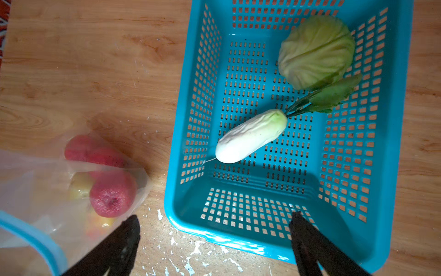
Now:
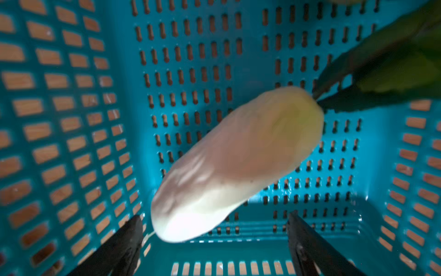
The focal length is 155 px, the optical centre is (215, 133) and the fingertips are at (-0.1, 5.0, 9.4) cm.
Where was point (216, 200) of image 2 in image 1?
[247, 139]
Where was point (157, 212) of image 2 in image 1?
[221, 143]
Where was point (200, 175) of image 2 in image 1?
[242, 131]
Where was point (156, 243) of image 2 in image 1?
[205, 174]
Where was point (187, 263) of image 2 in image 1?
[218, 189]
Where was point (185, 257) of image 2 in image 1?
[217, 186]
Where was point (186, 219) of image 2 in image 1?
[234, 144]
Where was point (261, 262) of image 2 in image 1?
[257, 197]
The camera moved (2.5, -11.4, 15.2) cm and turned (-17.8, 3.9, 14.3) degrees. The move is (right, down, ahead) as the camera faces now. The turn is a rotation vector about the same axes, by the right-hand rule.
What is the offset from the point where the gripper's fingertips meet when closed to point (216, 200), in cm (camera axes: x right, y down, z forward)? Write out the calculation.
In image 1: (247, 139)
Lens distortion: small
Corrected for the turn = (247, 139) rotated by (17.8, -3.9, -14.3) degrees = (232, 83)
Disparity in y = 83 - 200 = -117 px
Pixels from centre = 83 - 133 = -50 px
Depth = (focal length * move down - pixels from centre * move ahead) / disparity = (155 * (-11.4) - (-50) * 15.2) / (-117) = (-1767 - (-760)) / (-117) = -1007 / (-117) = 8.6 cm
Right of the camera: about 0.1 cm
Down from the camera: about 3.5 cm
Offset = (right, down, depth) - fingertips = (0.1, 3.5, 8.6) - (-0.1, 5.0, 9.4) = (0.2, -1.5, -0.8) cm
Between the fingers? maybe
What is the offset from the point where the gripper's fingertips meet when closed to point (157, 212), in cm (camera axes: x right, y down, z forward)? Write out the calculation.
In image 1: (221, 143)
Lens distortion: small
Corrected for the turn = (221, 143) rotated by (17.8, -3.9, -14.3) degrees = (207, 94)
Disparity in y = 94 - 212 = -118 px
Pixels from centre = 94 - 133 = -39 px
Depth = (focal length * move down - pixels from centre * move ahead) / disparity = (155 * (-11.4) - (-39) * 15.2) / (-118) = (-1767 - (-592.8)) / (-118) = -1174.2 / (-118) = 10.0 cm
Right of the camera: about -3.7 cm
Down from the camera: about 4.8 cm
Offset = (right, down, depth) - fingertips = (-3.7, 4.8, 10.0) - (-0.1, 5.0, 9.4) = (-3.6, -0.2, 0.6) cm
Between the fingers? maybe
